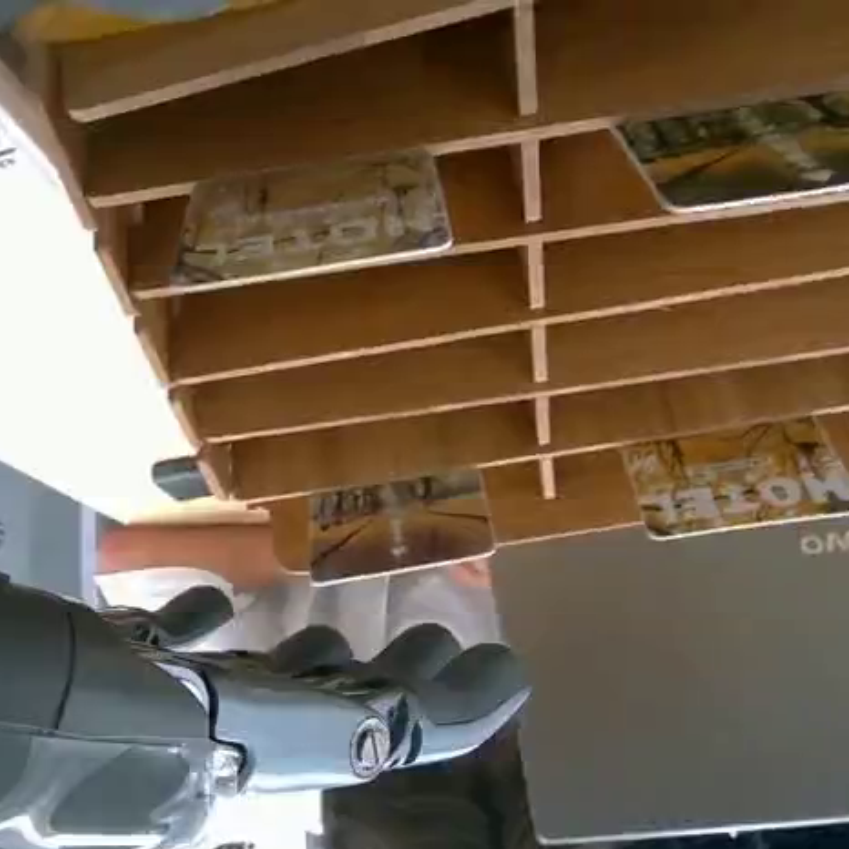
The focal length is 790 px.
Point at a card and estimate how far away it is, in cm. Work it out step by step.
Location: (409, 523)
Endpoints: (310, 540), (486, 511)
Apparent size = sqrt((486 - 310)^2 + (540 - 511)^2) = 178 px
Actual size ≈ 5.4 cm
Depth = focal length * actual size / apparent size = 790 * 5.4 / 178 = 24.0 cm
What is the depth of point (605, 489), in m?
0.251
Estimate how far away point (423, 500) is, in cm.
24.1
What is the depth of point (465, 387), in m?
0.222
